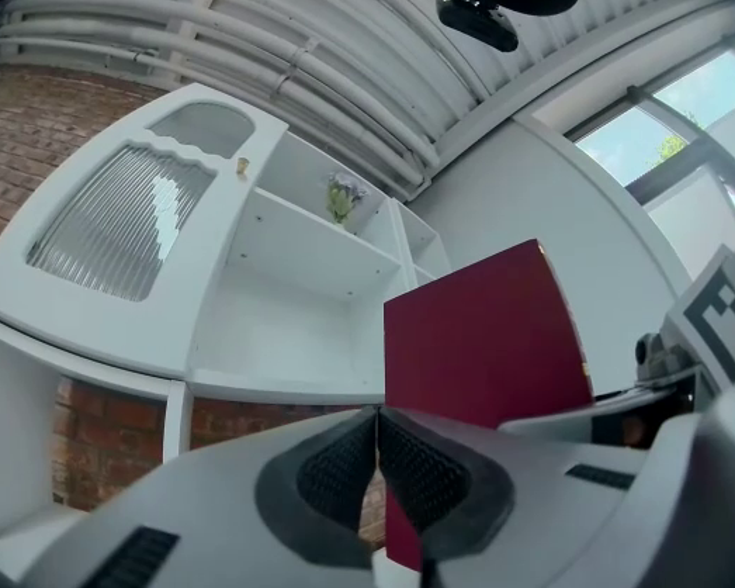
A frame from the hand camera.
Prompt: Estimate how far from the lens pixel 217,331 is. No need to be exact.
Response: about 16 in

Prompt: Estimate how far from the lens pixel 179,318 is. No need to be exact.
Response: about 7 in

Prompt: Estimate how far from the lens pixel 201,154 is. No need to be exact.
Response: about 10 in

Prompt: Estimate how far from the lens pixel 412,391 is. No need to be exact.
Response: about 8 in

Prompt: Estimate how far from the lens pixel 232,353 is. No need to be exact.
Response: about 16 in

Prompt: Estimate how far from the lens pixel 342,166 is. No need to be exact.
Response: about 23 in

